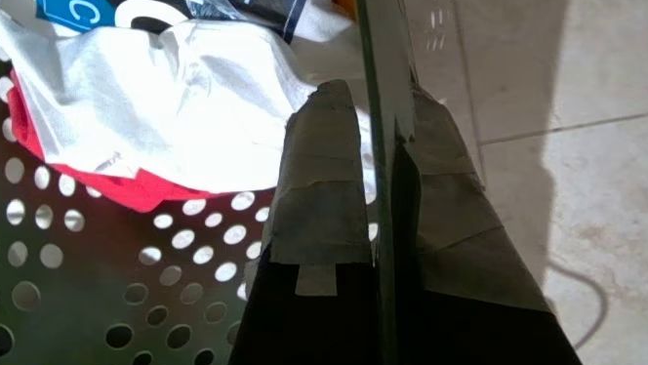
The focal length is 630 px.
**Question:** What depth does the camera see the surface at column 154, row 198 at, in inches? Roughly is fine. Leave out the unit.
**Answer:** 14

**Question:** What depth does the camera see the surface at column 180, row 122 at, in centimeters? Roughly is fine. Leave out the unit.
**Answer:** 33

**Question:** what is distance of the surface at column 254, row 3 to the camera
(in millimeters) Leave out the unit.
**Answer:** 292

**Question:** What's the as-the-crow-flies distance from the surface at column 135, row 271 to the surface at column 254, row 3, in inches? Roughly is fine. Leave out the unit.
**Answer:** 6

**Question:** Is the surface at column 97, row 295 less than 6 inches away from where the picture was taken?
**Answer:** no

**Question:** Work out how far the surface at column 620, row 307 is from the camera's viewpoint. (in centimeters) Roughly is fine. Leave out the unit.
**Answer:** 57

